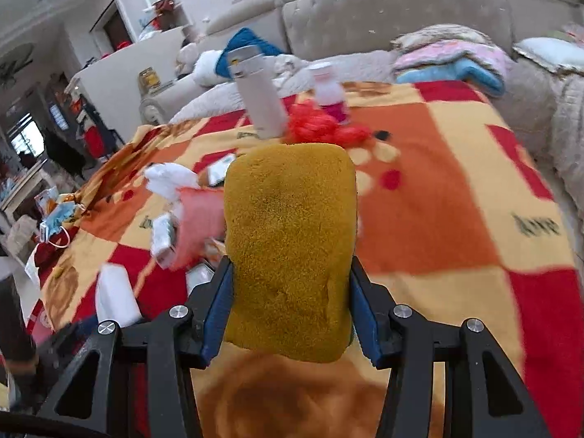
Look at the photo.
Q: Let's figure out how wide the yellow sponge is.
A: Approximately 2.3 inches.
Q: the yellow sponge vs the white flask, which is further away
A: The white flask, by depth.
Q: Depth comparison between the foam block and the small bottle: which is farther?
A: Looks like the small bottle.
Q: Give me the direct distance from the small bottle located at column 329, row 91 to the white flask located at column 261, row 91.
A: About 4.5 inches apart.
